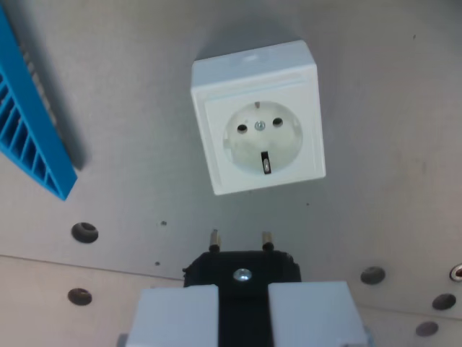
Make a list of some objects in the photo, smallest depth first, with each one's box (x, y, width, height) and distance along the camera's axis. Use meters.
white power socket: [191, 40, 135, 154], 0.225 m
blue plastic part: [0, 6, 77, 194], 0.237 m

